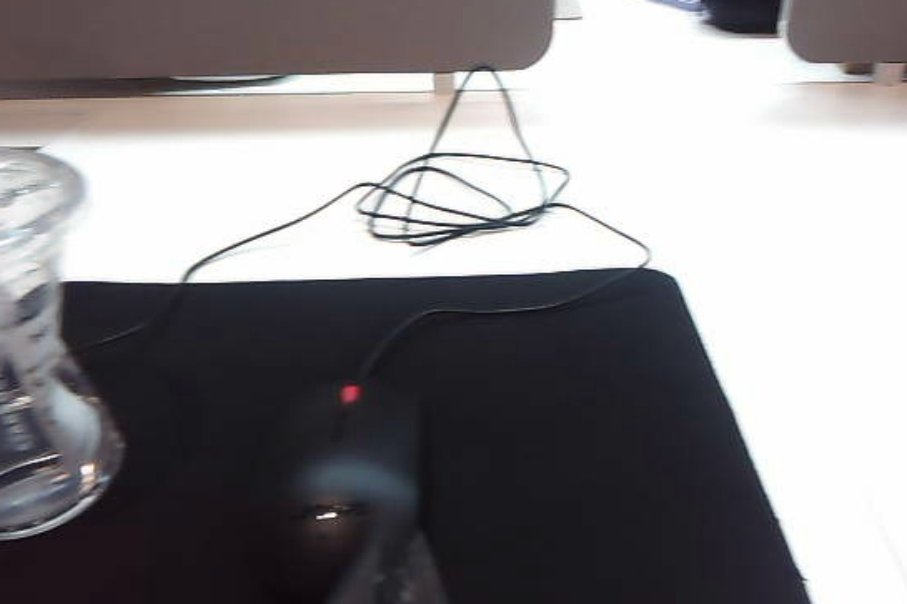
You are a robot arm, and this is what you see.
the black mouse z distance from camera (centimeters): 25.1
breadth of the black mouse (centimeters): 5.4
